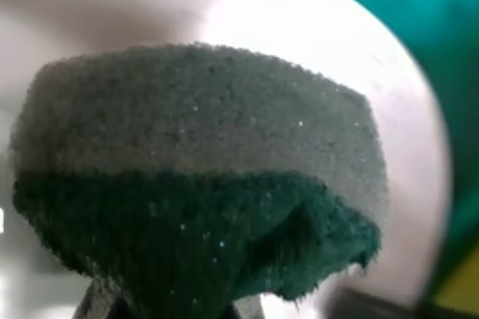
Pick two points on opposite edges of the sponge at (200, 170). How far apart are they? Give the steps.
True span ≈ 3.8 cm
Edge pixels: (128, 50), (274, 292)
Span in pixels = √((274 - 128)² + (292 - 50)²) = 283 px
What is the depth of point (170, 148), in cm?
7.0
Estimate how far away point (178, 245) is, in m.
0.07
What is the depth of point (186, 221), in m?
0.07
